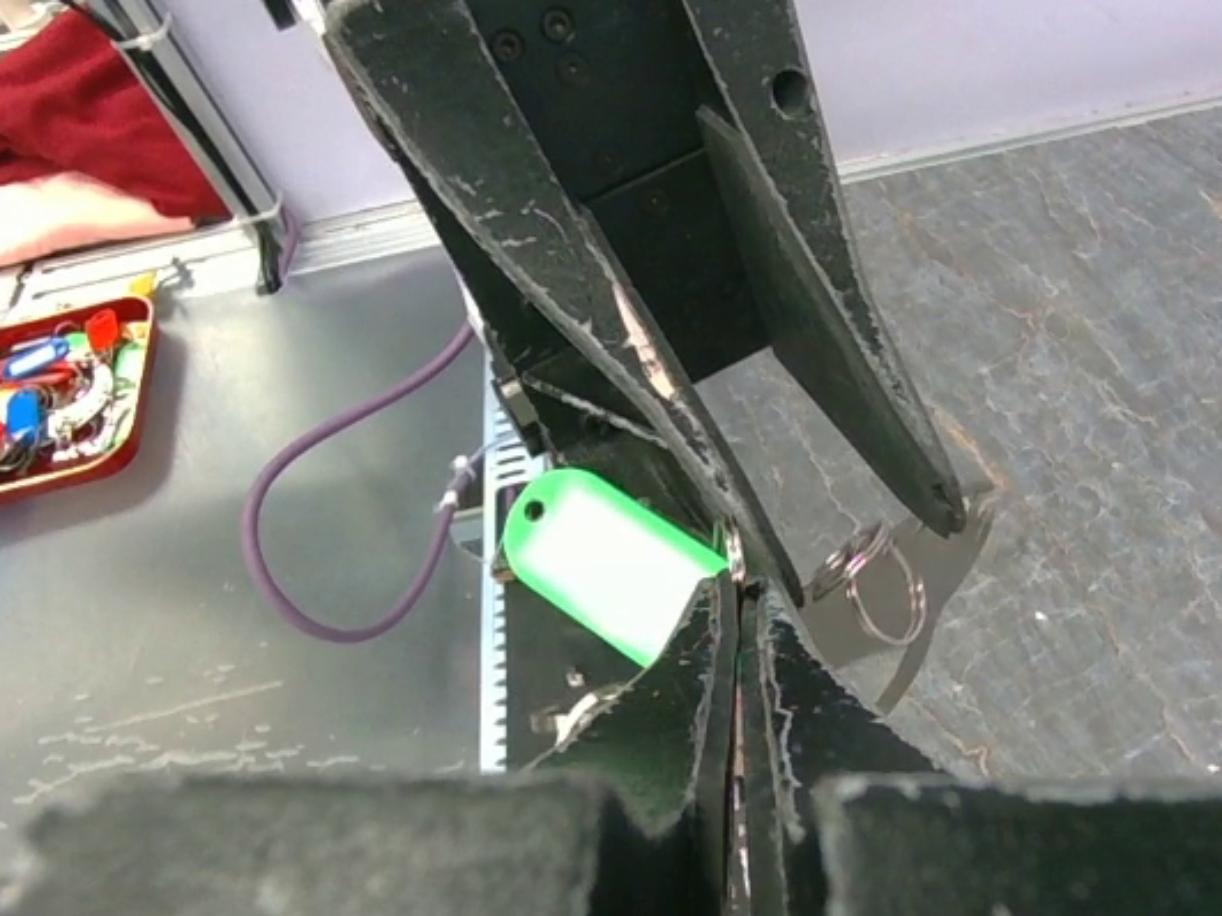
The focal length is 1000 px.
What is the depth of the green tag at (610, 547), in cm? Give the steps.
True size ≈ 2.1 cm
Edge pixels: (566, 611), (641, 505)
Apparent size = √((641 − 566)² + (611 − 505)²) = 130 px
Depth = focal length × true size ÷ apparent size = 1000 × 2.1 ÷ 130 = 16.2 cm
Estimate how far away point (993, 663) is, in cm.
49.8
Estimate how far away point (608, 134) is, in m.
0.190
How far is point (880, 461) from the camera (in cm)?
18.4
